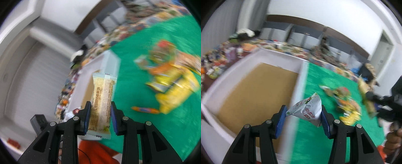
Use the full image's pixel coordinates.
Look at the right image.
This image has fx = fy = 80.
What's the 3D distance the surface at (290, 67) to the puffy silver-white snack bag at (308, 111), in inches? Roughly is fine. Roughly 16 in.
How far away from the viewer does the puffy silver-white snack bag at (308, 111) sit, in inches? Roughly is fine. Roughly 4 in.
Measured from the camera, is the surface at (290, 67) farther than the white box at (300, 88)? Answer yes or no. Yes.
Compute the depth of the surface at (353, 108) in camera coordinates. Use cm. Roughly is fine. Roughly 39 cm.
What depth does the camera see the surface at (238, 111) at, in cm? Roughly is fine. Roughly 21 cm.
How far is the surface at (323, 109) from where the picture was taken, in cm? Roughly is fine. Roughly 10 cm.
